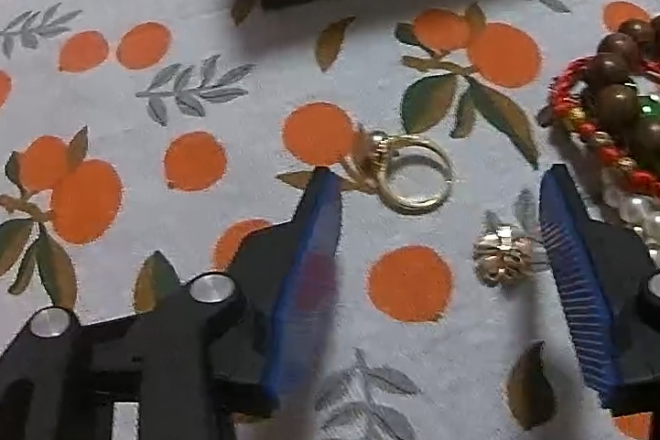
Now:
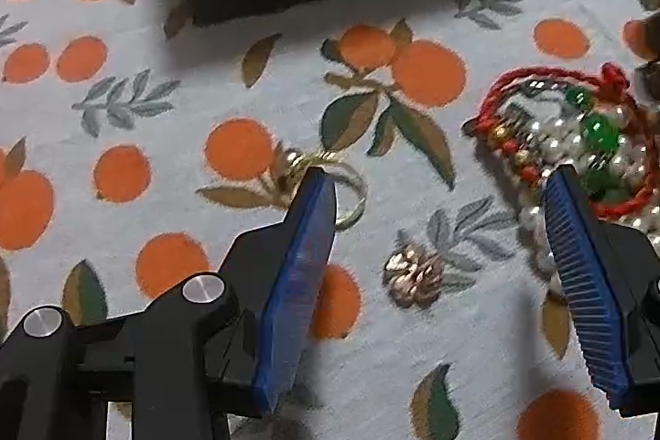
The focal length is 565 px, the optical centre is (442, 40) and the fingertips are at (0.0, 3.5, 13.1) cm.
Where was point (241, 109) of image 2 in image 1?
[317, 93]
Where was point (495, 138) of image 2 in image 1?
[573, 120]
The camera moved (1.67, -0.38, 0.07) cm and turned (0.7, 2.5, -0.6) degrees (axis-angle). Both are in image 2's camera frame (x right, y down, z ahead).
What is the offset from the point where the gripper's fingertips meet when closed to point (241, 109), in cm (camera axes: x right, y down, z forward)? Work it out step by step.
Match in image 1: (317, 93)
Lens distortion: too large to triangulate
Depth by eye ≈ 16.7 cm
Right of the camera ≈ -6.3 cm
Down from the camera ≈ 2.2 cm
From the fingertips = (right, down, depth) − fingertips = (-6.3, 2.2, 16.7) − (0.0, 3.5, 13.1) = (-6.3, -1.3, 3.6) cm
Would closing now pinch that exact spot? no
